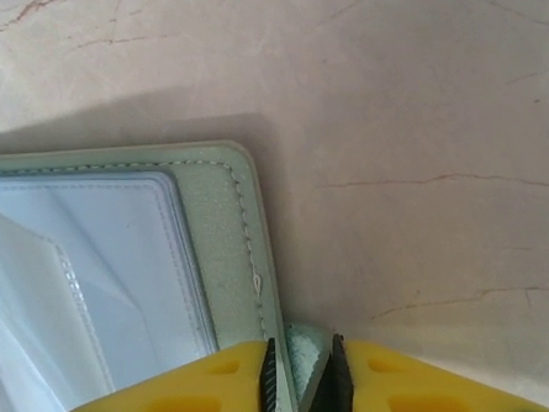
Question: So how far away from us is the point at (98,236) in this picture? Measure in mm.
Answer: 107 mm.

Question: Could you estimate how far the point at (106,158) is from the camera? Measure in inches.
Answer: Depth: 3.9 in.

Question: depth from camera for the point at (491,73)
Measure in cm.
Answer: Somewhere near 7.2 cm.

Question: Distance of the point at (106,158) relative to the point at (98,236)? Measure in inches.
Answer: I'd say 0.7 in.

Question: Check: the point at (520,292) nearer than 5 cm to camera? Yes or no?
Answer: No

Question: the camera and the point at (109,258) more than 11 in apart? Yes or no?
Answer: No

